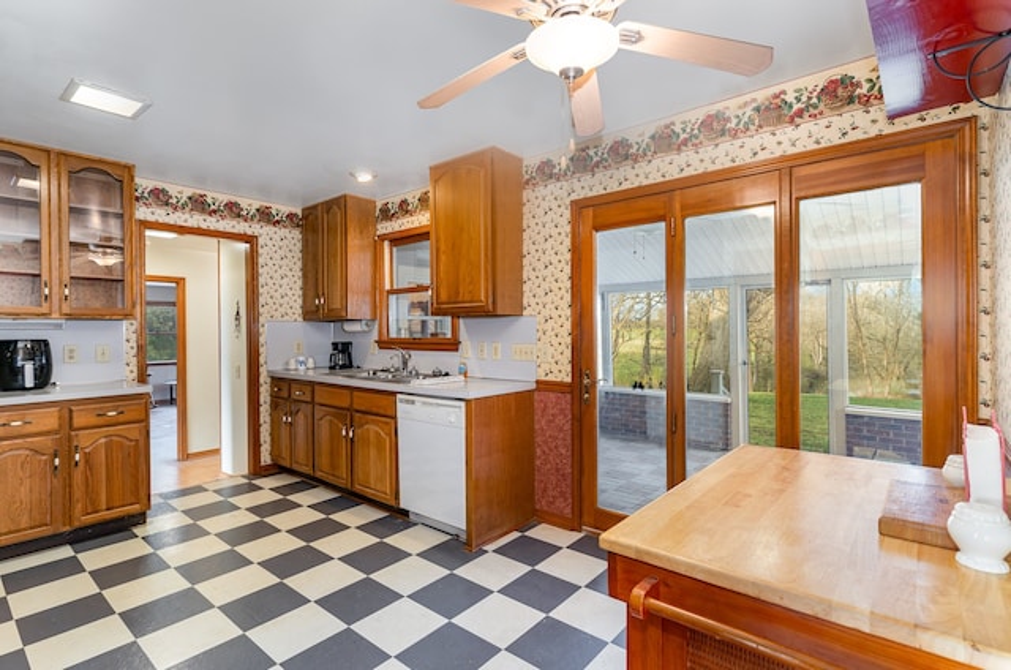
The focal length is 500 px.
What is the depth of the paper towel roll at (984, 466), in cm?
93.2
